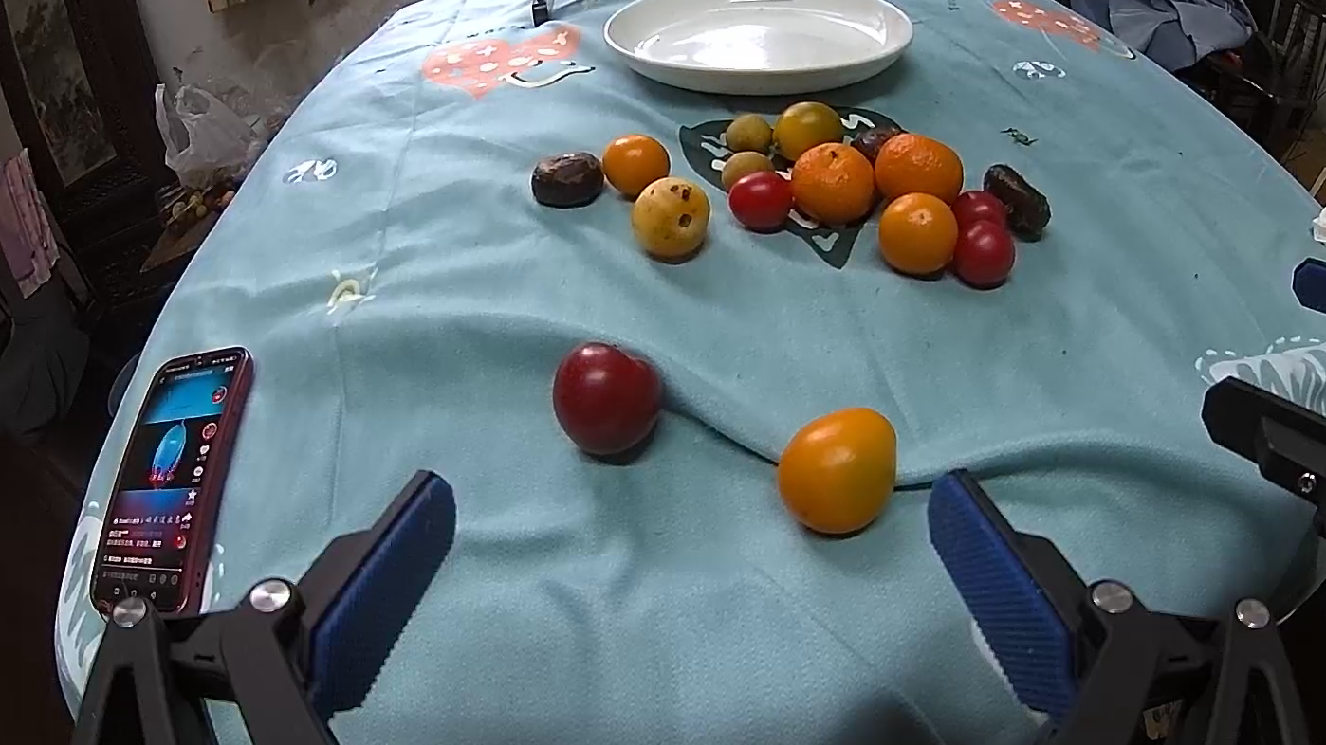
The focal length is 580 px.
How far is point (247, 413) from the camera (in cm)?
23.1
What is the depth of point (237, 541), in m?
0.179
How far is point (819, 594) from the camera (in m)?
0.155
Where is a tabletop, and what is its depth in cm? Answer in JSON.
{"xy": [690, 655], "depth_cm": 14.4}
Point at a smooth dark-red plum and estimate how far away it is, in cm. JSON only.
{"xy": [606, 398], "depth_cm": 19.3}
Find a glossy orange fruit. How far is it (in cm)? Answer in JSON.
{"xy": [836, 468], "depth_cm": 16.7}
